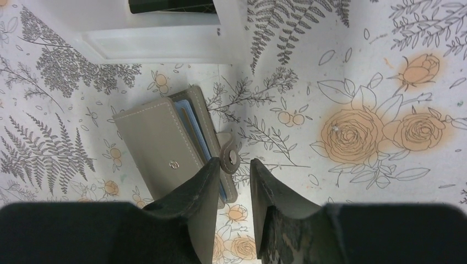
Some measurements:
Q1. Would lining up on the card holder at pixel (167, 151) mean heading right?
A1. No

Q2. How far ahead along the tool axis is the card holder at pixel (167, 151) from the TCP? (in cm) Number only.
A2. 3.0

